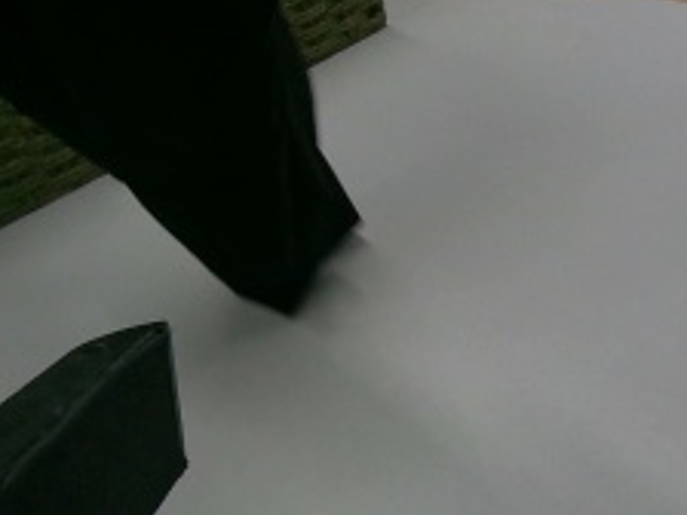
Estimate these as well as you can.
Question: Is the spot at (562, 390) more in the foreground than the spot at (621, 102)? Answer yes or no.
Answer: yes

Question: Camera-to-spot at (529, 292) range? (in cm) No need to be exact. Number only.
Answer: 26

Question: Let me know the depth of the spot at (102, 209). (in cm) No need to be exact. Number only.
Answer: 42

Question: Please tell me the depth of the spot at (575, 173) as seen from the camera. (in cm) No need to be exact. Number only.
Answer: 31

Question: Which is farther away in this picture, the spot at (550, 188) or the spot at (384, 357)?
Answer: spot at (550, 188)

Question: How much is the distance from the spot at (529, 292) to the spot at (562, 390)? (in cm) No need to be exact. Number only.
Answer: 5

